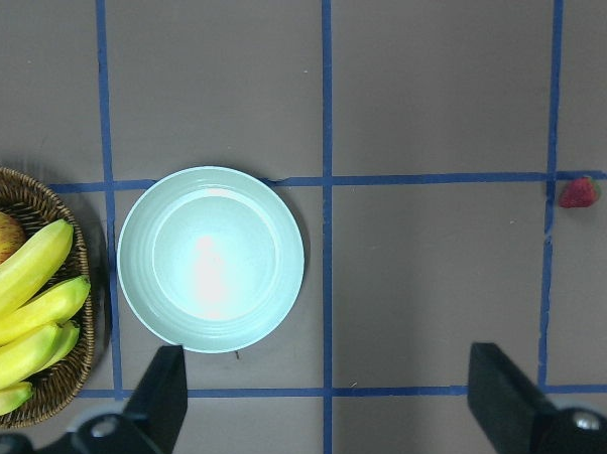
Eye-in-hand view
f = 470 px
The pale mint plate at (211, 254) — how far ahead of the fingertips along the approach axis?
About 13.8 in.

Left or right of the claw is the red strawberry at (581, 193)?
For the red strawberry at (581, 193), it's right.

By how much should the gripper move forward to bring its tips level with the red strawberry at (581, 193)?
Around 13.2 in to go.

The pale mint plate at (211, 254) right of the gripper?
no

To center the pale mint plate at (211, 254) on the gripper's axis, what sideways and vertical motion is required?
Shift 4.3 in left and 2.0 in down.

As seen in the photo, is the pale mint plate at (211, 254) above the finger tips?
Yes.

